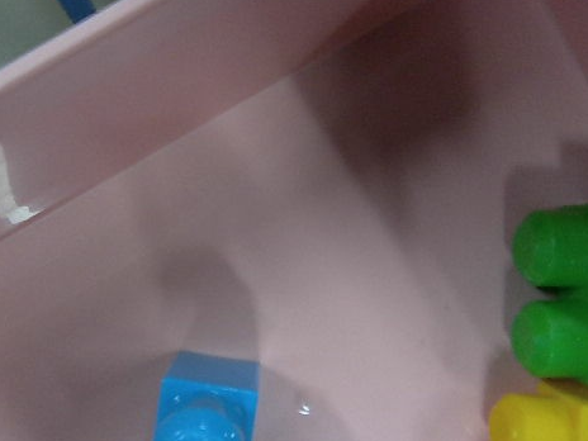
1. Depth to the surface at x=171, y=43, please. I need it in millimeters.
The surface at x=171, y=43 sits about 143 millimeters away.
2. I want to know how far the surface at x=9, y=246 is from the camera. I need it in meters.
0.221 meters from the camera.
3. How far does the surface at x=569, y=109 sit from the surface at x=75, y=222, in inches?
Around 7.7 inches, point to point.
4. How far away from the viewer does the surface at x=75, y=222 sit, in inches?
It's about 8.7 inches away.
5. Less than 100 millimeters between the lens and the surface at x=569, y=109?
no
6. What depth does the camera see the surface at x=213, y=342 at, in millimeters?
Depth: 225 millimeters.
